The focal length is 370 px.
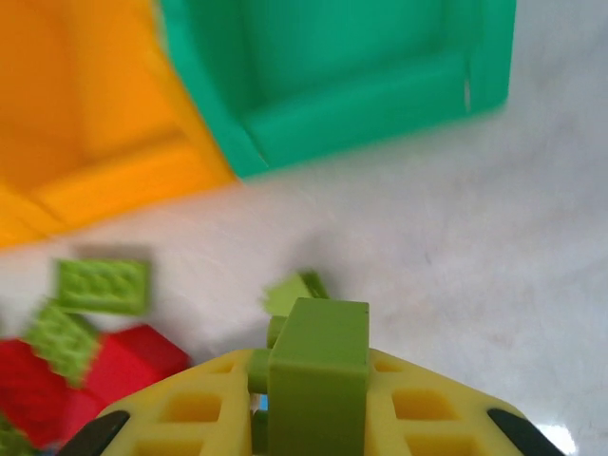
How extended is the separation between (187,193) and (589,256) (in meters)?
0.190

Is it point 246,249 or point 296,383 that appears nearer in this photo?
point 296,383

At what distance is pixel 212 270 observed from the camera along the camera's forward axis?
0.214m

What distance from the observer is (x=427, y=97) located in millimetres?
150

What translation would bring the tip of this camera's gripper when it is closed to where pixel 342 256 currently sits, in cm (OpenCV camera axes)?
(2.1, -2.1, 10.2)

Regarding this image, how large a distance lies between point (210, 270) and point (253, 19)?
14.5 cm

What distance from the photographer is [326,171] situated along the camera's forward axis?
199 millimetres

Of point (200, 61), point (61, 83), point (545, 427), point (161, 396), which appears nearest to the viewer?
point (161, 396)

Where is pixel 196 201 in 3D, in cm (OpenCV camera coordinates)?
(-6.1, -1.6, 22.0)

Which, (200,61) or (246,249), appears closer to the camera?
(200,61)

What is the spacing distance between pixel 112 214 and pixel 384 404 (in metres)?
0.183

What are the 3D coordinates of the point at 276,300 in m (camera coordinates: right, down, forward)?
(-0.010, 0.032, 0.169)

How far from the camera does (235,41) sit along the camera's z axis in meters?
0.188

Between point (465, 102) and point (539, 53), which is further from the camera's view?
point (539, 53)

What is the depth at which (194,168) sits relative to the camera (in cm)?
17.7

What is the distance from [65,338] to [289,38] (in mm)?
222

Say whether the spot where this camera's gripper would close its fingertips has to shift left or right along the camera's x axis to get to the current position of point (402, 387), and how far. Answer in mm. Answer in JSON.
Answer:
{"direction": "right", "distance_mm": 18}

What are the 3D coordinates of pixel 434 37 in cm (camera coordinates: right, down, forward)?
(6.7, -9.5, 18.3)

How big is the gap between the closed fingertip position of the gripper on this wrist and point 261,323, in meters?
0.115

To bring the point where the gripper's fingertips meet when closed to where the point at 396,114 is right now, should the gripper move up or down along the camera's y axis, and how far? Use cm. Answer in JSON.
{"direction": "up", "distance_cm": 8.3}

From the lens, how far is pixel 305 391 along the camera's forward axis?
0.068m

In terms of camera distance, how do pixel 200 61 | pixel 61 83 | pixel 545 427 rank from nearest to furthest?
pixel 200 61 → pixel 545 427 → pixel 61 83

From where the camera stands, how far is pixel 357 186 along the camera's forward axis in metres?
0.194

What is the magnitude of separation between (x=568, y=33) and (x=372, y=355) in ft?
0.600

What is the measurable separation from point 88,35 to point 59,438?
0.821 feet

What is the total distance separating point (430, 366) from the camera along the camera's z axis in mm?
180

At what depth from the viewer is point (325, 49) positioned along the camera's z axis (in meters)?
0.199
